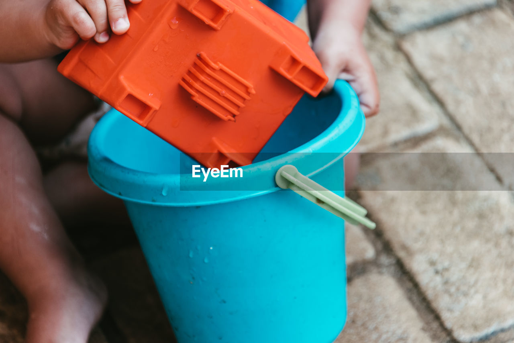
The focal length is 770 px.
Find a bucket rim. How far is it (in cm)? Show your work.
Position in the image: (156, 182)
Endpoints: (96, 184), (361, 135)
Size in pixels = √((361 − 96)² + (184 − 135)²) = 269 px
Actual size ≈ 17.4 cm
Depth = focal length × actual size / size in pixels = 770 × 17.4 / 269 = 49.8 cm
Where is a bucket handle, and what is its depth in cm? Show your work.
Position in the image: (322, 196)
Endpoints: (277, 172), (376, 226)
Size in pixels = √((376 − 277)² + (226 − 172)²) = 113 px
Actual size ≈ 7.1 cm
Depth = focal length × actual size / size in pixels = 770 × 7.1 / 113 = 48.4 cm
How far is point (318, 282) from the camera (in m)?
0.54
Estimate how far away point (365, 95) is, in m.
0.60
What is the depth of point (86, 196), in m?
0.65
